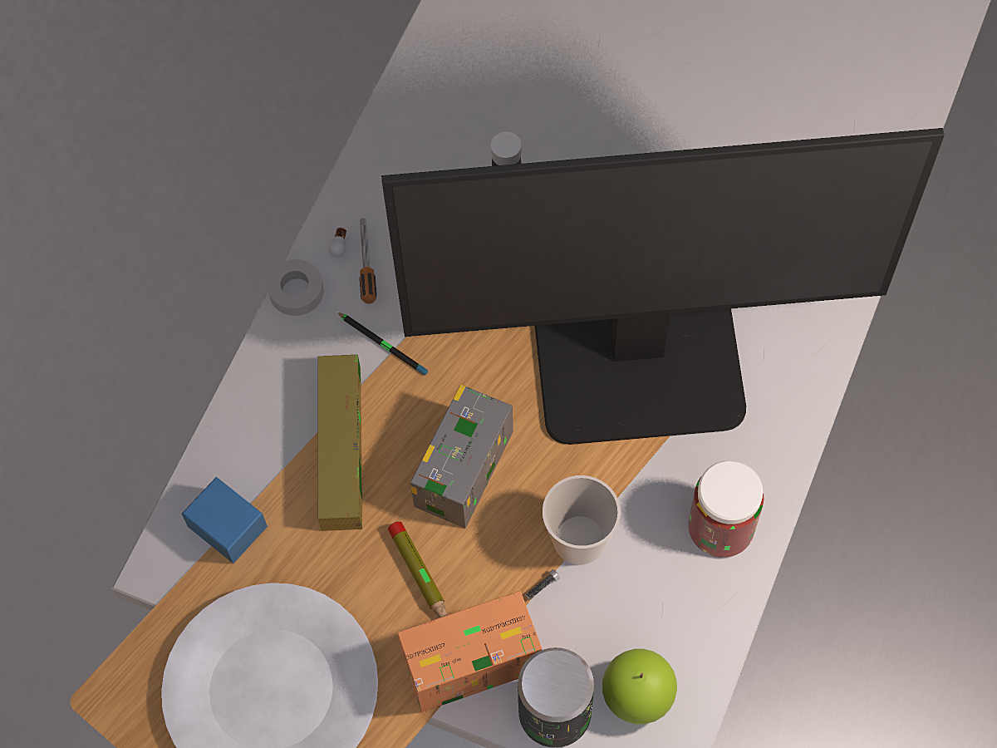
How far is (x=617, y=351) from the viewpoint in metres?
2.040

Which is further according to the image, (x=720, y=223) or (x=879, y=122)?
(x=879, y=122)

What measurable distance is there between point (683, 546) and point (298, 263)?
53.7 cm

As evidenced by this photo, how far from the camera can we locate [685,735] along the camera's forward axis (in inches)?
74.72

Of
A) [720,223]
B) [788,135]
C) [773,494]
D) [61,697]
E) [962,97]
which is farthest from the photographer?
[962,97]

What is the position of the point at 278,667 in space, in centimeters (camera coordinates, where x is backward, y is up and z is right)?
(-193.0, -30.3, -22.6)

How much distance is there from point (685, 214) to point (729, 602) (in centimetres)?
44.0

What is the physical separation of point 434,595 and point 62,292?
1.172 meters

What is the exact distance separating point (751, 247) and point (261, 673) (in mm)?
661

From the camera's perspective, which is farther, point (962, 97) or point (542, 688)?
point (962, 97)

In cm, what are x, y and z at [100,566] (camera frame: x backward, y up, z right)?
(-269.6, -27.7, -57.3)

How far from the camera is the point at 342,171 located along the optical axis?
2.186m

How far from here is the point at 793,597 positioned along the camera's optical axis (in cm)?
265.6

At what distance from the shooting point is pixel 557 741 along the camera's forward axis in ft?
6.130

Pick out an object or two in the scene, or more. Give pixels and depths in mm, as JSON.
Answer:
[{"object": "jar", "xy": [725, 509], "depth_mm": 1881}, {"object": "box", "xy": [462, 456], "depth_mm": 1952}]

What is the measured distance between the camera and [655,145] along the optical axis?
7.196ft

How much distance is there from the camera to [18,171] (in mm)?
2978

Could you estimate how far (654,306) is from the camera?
192.7 cm
